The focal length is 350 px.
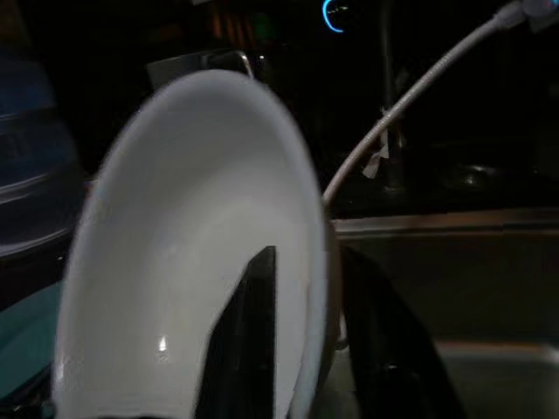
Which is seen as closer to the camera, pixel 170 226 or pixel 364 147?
pixel 170 226

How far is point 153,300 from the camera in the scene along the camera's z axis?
168mm

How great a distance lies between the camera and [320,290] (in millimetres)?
72

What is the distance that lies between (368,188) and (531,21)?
26.2 centimetres

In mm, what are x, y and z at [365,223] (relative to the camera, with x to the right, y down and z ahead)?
(111, 24, 456)

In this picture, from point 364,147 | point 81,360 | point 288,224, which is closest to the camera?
point 288,224

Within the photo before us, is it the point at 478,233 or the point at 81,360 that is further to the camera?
the point at 478,233

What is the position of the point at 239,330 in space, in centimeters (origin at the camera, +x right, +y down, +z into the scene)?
(-0.8, 2.5, 7.2)

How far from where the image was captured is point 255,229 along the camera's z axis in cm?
14.3

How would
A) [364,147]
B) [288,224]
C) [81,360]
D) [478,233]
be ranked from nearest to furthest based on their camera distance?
[288,224], [81,360], [364,147], [478,233]

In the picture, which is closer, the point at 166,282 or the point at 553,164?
the point at 166,282

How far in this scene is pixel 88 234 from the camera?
0.530 feet

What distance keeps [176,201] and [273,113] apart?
0.289 ft

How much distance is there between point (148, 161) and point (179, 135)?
22 millimetres

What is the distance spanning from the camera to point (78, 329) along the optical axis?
0.510ft

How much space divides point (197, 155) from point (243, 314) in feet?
0.30

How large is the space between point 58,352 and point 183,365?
0.172 ft

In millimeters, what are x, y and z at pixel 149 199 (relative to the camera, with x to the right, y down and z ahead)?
(-60, -3, 165)

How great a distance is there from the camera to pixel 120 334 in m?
0.16

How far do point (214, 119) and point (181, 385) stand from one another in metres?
0.11

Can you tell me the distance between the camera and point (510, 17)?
0.29m

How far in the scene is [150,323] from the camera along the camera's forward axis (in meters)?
0.17

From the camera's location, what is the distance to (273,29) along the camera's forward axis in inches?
17.90
